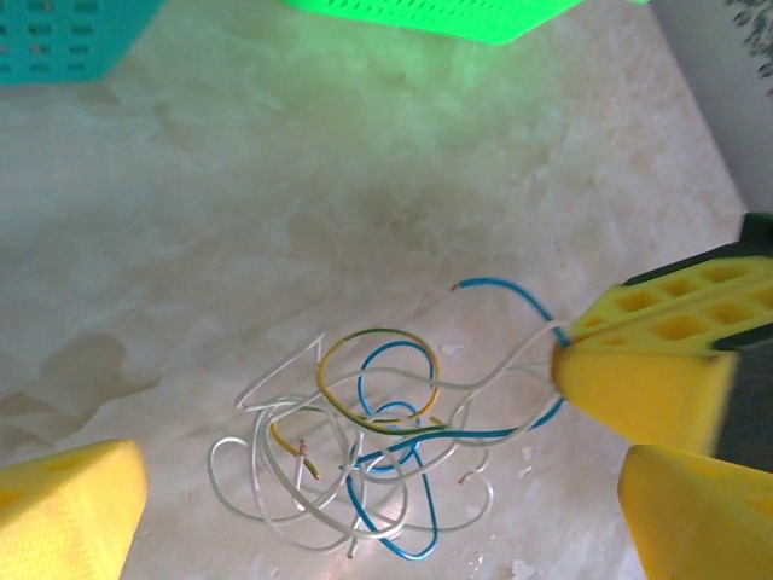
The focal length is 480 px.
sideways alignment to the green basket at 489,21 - 6.2 centimeters right
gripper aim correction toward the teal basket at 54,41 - 9.7 centimeters left, then 7.8 centimeters up
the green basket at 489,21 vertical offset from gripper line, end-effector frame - 9.4 centimeters up
